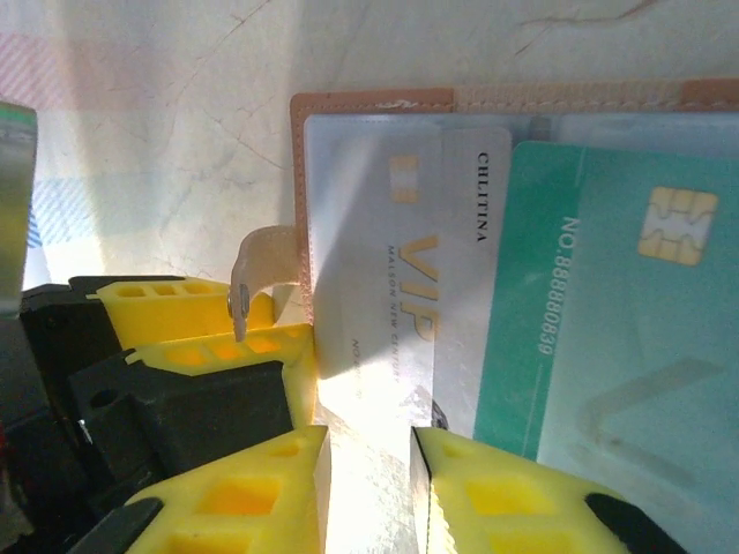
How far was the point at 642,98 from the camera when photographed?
76 mm

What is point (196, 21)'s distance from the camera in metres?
0.172

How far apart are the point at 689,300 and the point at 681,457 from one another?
2.7cm

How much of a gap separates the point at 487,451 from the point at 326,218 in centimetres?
7.9

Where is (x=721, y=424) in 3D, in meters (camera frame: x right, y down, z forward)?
(0.055, 0.022, 0.069)

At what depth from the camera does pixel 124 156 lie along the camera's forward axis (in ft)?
0.878

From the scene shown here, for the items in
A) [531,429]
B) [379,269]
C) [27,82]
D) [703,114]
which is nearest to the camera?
[703,114]

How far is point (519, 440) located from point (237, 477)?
60 mm

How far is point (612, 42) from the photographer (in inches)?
3.03

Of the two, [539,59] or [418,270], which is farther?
[418,270]

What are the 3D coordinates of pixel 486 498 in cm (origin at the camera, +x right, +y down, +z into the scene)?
(1.9, 3.5, 7.1)

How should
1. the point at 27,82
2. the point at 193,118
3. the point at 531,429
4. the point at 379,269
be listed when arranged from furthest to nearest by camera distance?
the point at 27,82, the point at 193,118, the point at 379,269, the point at 531,429

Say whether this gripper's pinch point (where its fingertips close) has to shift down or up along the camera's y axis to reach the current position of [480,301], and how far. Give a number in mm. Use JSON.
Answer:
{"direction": "up", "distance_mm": 30}

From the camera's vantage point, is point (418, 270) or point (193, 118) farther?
point (193, 118)

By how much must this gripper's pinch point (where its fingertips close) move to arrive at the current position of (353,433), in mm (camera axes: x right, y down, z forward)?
(-5, 21, 71)

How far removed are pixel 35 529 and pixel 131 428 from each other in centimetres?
2.6

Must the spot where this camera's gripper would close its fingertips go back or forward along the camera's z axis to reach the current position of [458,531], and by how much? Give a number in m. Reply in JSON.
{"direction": "back", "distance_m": 0.036}

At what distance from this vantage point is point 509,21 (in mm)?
88

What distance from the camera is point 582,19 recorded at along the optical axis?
0.079m

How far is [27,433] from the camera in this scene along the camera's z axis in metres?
0.091

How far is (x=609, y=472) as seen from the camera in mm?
85

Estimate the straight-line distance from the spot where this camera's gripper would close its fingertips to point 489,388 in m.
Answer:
0.029

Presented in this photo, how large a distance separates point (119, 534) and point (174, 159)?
19.4cm

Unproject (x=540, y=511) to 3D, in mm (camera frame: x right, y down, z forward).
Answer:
(25, 33, 63)

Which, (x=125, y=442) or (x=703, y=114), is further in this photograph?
(x=125, y=442)

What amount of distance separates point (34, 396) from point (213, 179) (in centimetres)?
11.9

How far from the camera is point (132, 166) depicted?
0.262 m
